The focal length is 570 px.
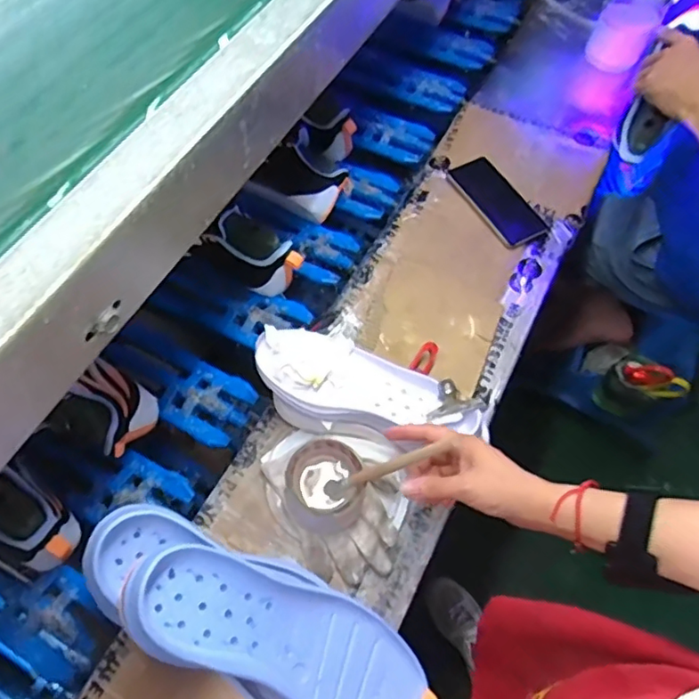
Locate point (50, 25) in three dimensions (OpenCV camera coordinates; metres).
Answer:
(-0.219, -0.237, 0.406)

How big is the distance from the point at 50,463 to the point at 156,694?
287mm

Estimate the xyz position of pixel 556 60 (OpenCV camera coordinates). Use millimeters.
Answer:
(407, -569, 1142)

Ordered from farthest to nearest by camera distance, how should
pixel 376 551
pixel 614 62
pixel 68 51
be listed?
pixel 614 62
pixel 376 551
pixel 68 51

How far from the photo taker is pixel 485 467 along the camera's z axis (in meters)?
0.50

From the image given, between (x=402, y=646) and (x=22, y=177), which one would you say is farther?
(x=402, y=646)

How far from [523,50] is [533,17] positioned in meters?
0.07

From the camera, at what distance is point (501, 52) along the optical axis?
1234mm

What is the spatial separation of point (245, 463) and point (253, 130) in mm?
367

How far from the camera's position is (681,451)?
4.837ft

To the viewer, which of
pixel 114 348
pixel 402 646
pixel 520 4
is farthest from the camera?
pixel 520 4

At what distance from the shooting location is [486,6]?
1.20 meters

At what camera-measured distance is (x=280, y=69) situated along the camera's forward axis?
415 mm

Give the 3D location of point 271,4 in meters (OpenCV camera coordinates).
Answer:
(-0.060, -0.261, 0.427)

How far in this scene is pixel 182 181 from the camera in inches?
14.33

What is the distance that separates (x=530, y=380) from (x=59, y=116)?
1373 mm

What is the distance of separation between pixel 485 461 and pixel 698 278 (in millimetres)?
634

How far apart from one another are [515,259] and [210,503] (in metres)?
0.52

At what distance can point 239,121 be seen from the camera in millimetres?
397

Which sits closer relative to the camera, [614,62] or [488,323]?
[488,323]

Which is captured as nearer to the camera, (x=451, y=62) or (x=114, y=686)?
(x=114, y=686)

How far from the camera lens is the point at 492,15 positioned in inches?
46.22

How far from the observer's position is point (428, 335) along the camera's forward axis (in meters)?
0.72
